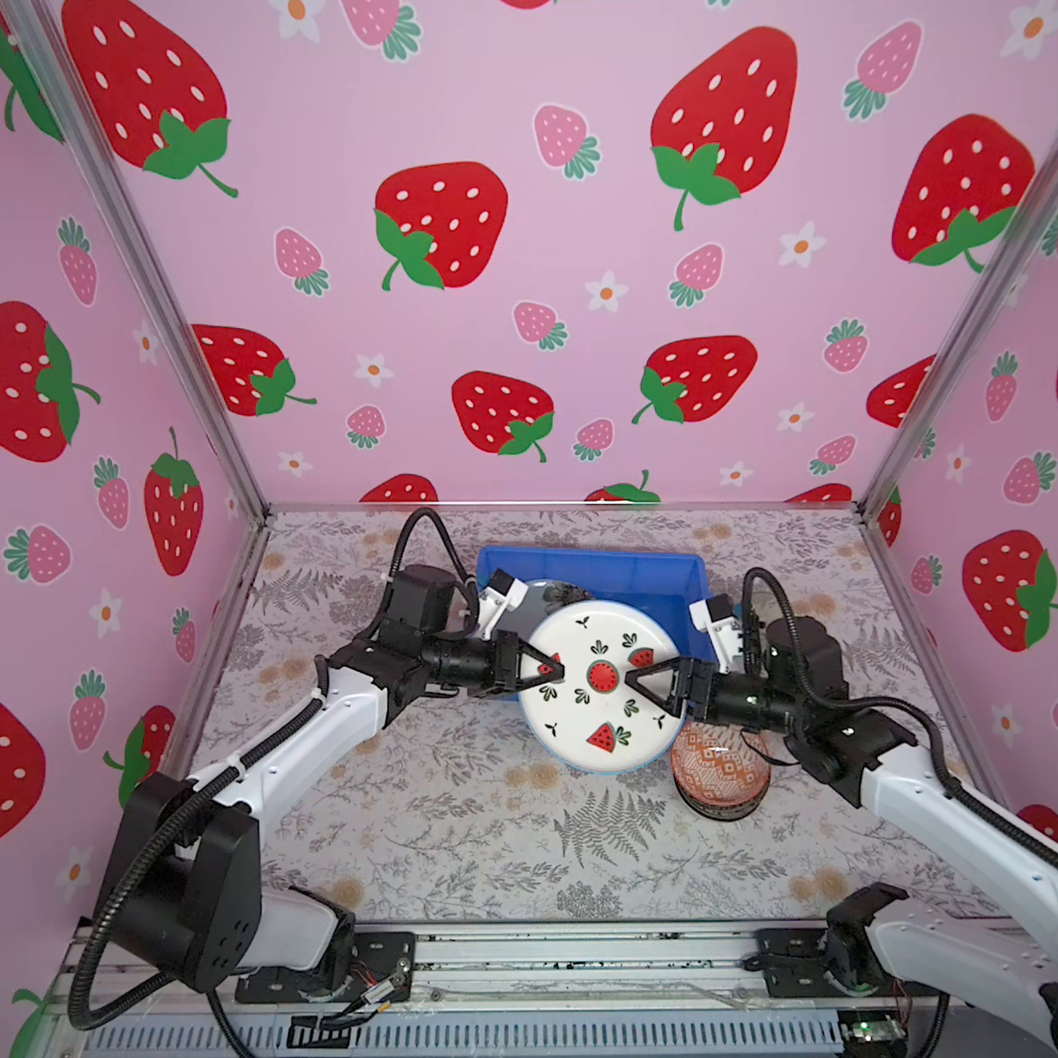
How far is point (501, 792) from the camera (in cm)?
89.7
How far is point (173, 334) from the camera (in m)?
0.955
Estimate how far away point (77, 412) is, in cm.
79.0
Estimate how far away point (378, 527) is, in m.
1.212
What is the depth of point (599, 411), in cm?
112.7
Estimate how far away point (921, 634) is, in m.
1.120
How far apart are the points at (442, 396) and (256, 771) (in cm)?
76.3
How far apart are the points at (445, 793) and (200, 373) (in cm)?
75.2
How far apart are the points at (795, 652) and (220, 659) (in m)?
0.882
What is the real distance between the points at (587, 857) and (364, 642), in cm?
43.3
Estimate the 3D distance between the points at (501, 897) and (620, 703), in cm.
29.5
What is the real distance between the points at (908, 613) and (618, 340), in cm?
70.3
